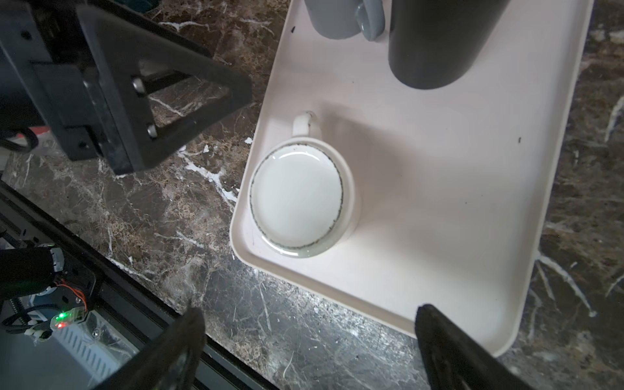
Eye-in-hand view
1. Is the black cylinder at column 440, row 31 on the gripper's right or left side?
right
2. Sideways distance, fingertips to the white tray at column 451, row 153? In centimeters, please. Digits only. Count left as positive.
-13.1
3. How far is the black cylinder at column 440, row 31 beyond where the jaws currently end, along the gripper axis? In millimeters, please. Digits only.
116
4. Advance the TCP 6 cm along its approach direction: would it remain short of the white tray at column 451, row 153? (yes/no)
Yes
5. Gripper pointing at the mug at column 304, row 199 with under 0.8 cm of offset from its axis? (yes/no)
No
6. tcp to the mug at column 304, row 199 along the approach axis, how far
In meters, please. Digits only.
0.067
